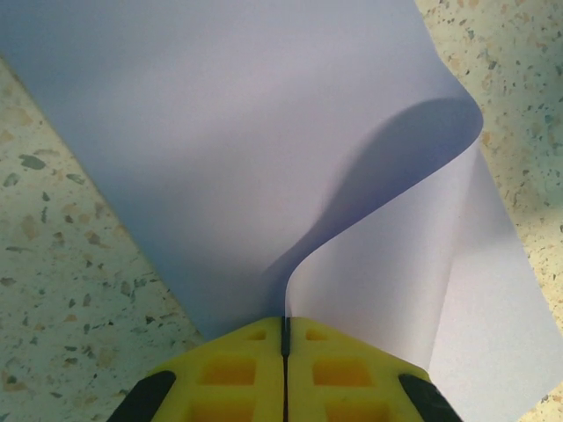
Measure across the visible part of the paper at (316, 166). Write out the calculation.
Real span ≈ 9.9 cm
Opposite edges: (163, 276), (449, 73)
Span in pixels = √((449 − 163)² + (276 − 73)²) = 351 px
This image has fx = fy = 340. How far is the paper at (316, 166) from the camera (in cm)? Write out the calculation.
Depth = focal length × real span ÷ span in pixels = 340 × 9.9 ÷ 351 = 9.6 cm
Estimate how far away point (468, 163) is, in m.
0.10
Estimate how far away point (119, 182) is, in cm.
8.2
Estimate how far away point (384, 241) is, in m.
0.10
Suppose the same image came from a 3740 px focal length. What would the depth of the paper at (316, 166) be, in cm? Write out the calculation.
Depth = focal length × real span ÷ span in pixels = 3740 × 9.9 ÷ 351 = 105.5 cm
